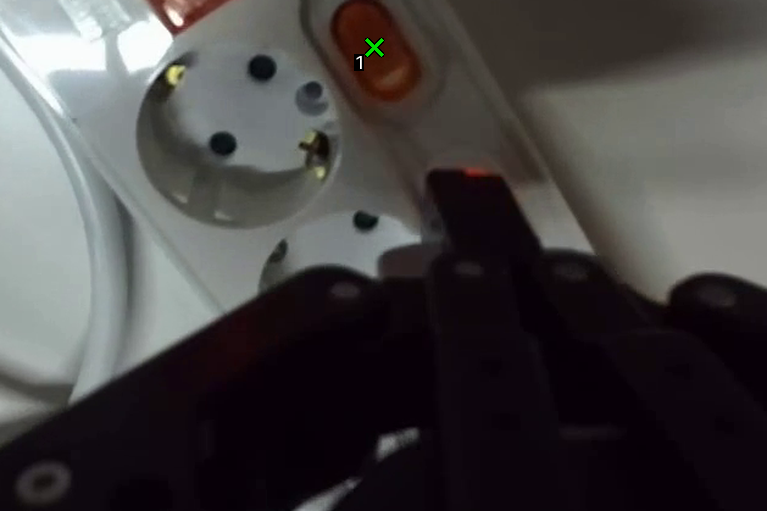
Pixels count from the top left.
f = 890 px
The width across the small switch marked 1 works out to 12 millimeters.
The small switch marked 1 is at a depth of 168 millimeters.
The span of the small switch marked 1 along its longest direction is 22 millimeters.
